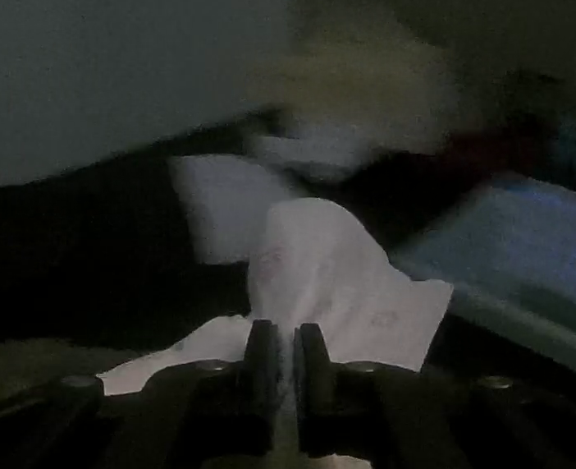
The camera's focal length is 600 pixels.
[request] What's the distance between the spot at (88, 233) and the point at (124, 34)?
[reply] Looks like 85.6 centimeters.
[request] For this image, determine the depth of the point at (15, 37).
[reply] It's 119.8 centimeters away.
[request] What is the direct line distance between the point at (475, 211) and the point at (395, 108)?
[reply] Roughly 15.2 centimeters in a straight line.
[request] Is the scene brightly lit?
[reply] No, it's dim
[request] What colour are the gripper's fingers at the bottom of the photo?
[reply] The gripper's fingers are black.
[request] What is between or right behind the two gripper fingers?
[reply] A pale, crumpled piece of material
